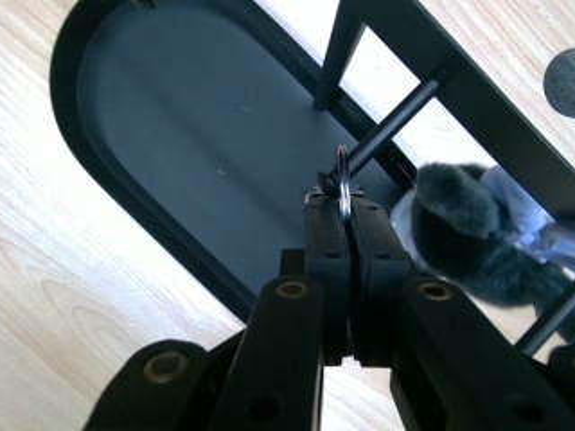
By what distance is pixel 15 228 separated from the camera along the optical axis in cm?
29.2

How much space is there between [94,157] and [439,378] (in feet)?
0.94

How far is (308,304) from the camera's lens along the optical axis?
7.0cm

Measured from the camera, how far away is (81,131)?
0.931ft

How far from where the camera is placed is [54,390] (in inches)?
11.84

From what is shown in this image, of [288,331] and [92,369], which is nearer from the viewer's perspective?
[288,331]

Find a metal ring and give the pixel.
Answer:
(342, 180)

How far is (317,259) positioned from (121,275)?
25.2 cm

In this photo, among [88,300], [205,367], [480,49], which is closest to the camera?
[205,367]

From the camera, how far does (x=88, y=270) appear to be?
293 millimetres

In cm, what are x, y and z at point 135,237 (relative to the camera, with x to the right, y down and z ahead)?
(-11.0, 1.6, 29.0)

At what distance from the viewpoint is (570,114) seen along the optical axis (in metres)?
0.27

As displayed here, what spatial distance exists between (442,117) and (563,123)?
91 millimetres

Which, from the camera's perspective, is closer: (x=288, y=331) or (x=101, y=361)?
(x=288, y=331)

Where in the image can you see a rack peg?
(390,121)

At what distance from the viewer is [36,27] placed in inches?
11.03

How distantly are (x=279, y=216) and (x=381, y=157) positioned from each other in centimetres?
8.5

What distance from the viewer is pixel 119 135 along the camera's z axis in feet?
0.93

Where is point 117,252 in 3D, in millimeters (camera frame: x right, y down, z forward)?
(-124, 27, 291)
